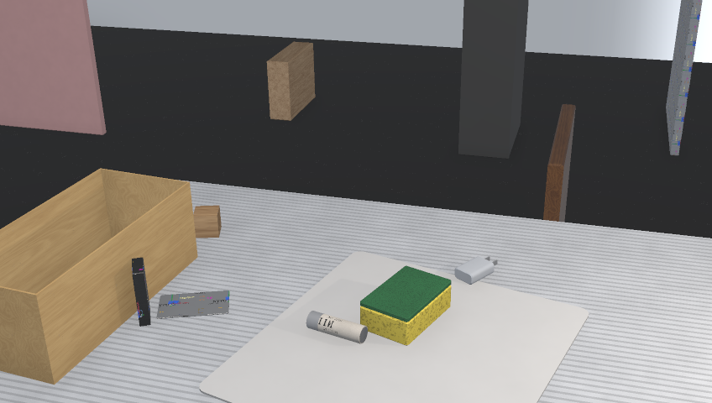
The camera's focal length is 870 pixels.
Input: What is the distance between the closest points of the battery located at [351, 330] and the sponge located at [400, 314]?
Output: 1 centimetre.
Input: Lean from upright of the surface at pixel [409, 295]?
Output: 90 degrees.
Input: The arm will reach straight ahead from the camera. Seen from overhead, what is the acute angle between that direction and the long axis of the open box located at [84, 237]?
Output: 22 degrees.
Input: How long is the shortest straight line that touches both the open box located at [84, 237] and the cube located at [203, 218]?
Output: 5 centimetres.
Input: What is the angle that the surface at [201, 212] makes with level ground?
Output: 2 degrees.
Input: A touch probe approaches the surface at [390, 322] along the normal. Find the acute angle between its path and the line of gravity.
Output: 89 degrees.
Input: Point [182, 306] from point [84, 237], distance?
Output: 20 centimetres.
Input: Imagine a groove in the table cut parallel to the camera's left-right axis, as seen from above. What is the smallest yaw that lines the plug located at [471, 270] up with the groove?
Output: 43 degrees.
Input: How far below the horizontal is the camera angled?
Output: 25 degrees.
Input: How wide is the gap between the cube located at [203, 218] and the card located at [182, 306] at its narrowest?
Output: 15 centimetres.
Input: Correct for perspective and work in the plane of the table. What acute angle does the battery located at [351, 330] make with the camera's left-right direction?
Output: 29 degrees.
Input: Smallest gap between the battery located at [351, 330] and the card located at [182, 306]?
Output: 11 centimetres.
